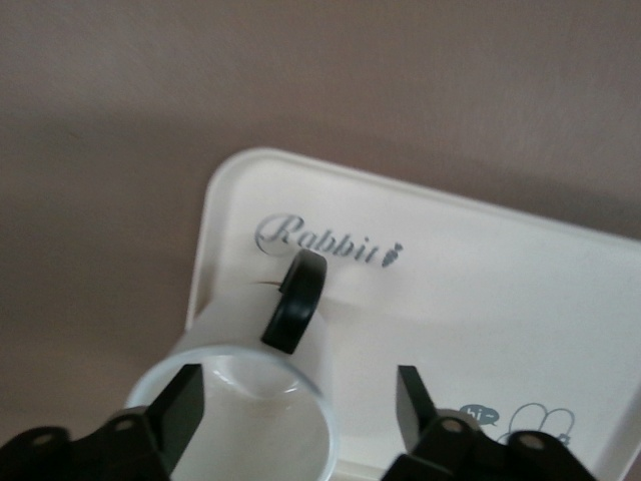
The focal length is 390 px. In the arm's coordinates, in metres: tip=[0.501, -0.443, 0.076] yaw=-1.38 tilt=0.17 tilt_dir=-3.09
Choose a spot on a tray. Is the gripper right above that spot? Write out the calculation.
Tray: pixel (481, 301)
Where the gripper would land: (304, 352)
Offset right in the picture ≈ 0.106 m
Offset up in the picture ≈ 0.005 m
Picture right, in the arm's axes = (cos(yaw), sin(yaw)) = (cos(-1.38), sin(-1.38)) = (0.190, -0.982)
Picture up, in the arm's axes = (-sin(yaw), cos(yaw)) = (0.982, 0.190)
Move = offset right * picture right + offset up * picture up = 0.106 * (0.190, -0.982) + 0.005 * (0.982, 0.190) = (0.025, -0.103) m
Target = tip + move = (0.501, -0.443) + (0.025, -0.103) = (0.526, -0.546) m
Length of the move = sqrt(0.025^2 + (-0.103)^2) = 0.106 m
Lined up (within 0.02 m)? 0.106 >= 0.02, so no
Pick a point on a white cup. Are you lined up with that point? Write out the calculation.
White cup: pixel (236, 426)
Where the gripper would land: (304, 352)
Offset right in the picture ≈ -0.044 m
Offset up in the picture ≈ -0.060 m
Picture right, in the arm's axes = (cos(yaw), sin(yaw)) = (cos(-1.38), sin(-1.38)) = (0.190, -0.982)
Picture up, in the arm's axes = (-sin(yaw), cos(yaw)) = (0.982, 0.190)
Move = offset right * picture right + offset up * picture up = -0.044 * (0.190, -0.982) + (-0.060) * (0.982, 0.190) = (-0.067, 0.032) m
Target = tip + move = (0.501, -0.443) + (-0.067, 0.032) = (0.434, -0.411) m
Length of the move = sqrt((-0.067)^2 + 0.032^2) = 0.074 m
Lined up (within 0.02 m)? 0.074 >= 0.02, so no
